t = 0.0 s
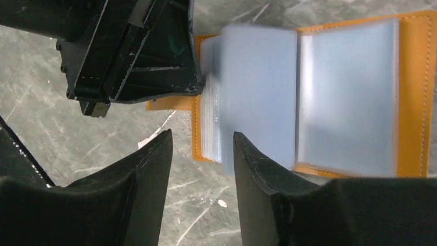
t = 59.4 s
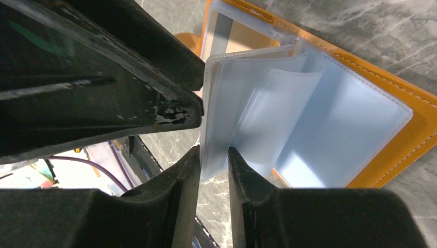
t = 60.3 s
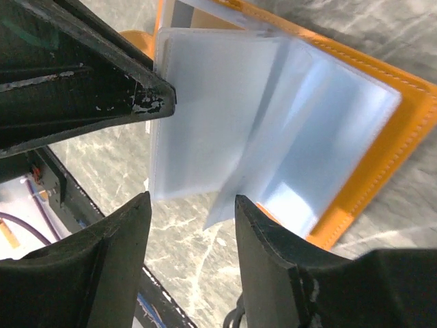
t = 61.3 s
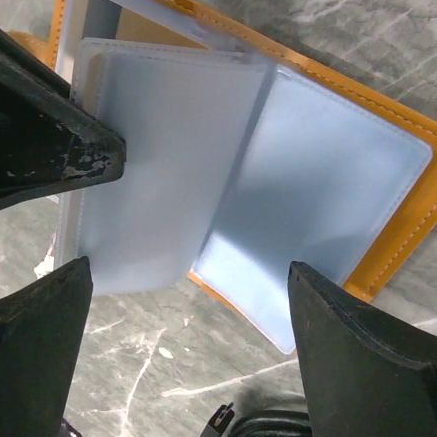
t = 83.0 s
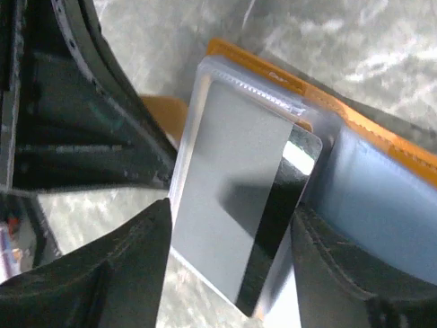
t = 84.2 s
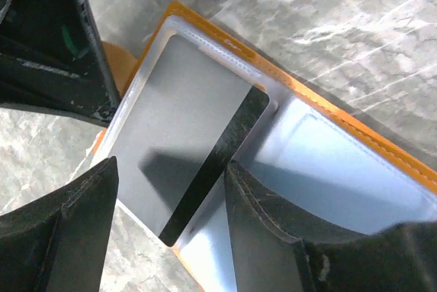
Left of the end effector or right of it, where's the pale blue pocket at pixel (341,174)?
I'm going with right.
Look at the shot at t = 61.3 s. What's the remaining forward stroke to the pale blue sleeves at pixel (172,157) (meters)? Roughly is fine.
0.02 m forward.
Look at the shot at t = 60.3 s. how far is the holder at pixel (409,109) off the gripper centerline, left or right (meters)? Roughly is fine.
Estimate: 0.09 m right.
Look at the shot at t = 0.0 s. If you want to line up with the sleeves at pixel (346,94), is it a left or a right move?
right
